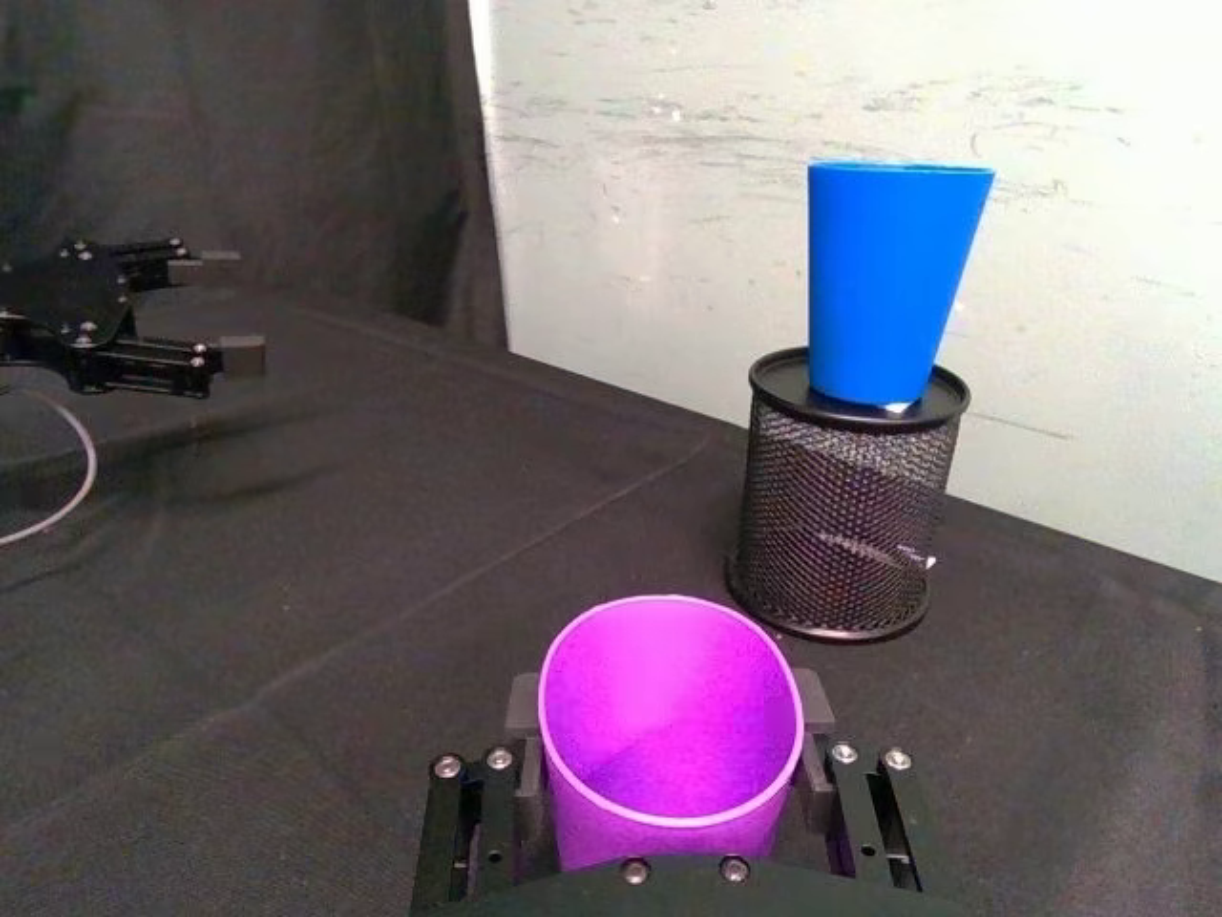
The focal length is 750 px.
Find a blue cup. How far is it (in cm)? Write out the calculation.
Location: (892, 228)
Endpoints: (901, 165), (901, 402)
Span in the image = 402 − 165 = 237 px
Real span ≈ 8.4 cm
Distance = focal length × real span ÷ span in the image = 750 × 8.4 ÷ 237 = 26.6 cm
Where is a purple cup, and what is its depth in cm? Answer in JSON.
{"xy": [669, 696], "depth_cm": 17.1}
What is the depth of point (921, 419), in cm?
26.5
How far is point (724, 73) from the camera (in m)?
0.73
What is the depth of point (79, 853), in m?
0.22
